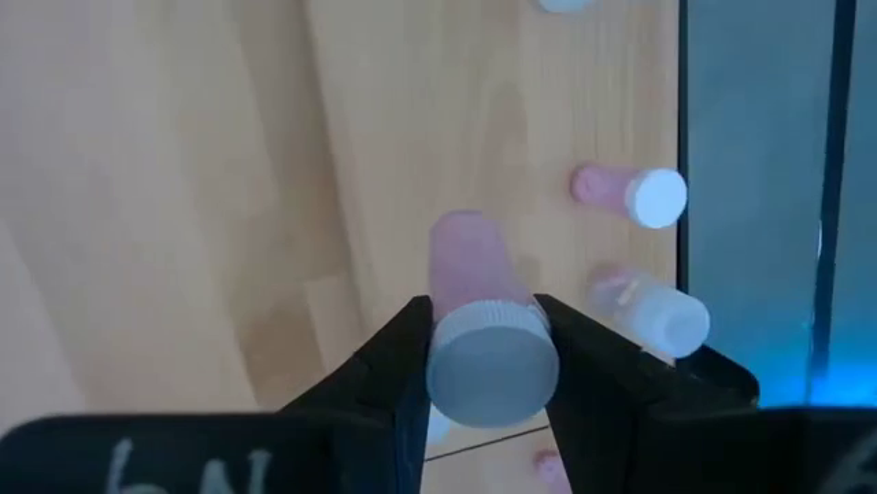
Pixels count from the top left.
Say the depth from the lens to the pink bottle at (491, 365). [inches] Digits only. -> 3.3
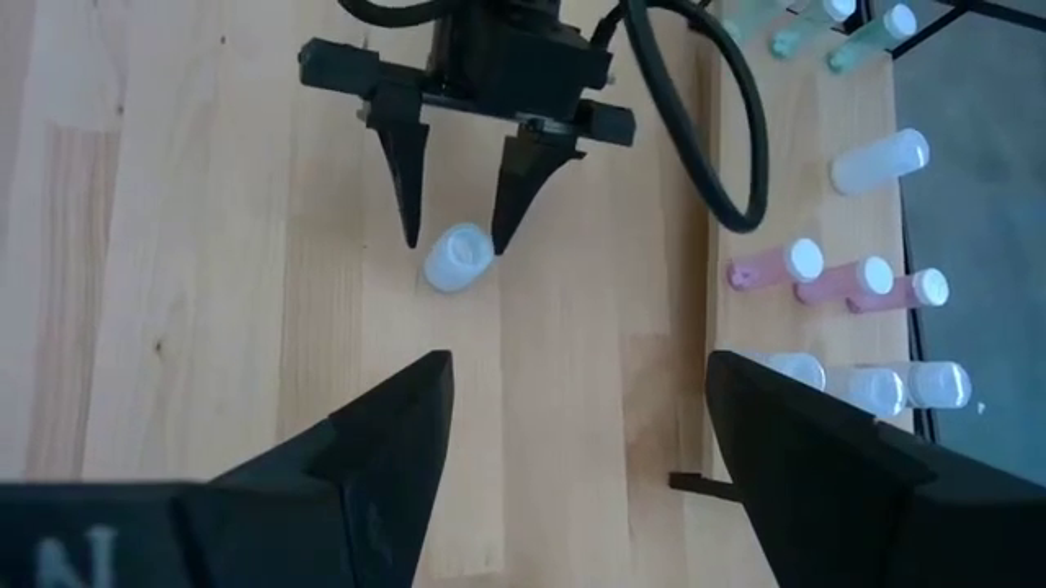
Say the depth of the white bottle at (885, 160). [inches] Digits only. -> 15.9
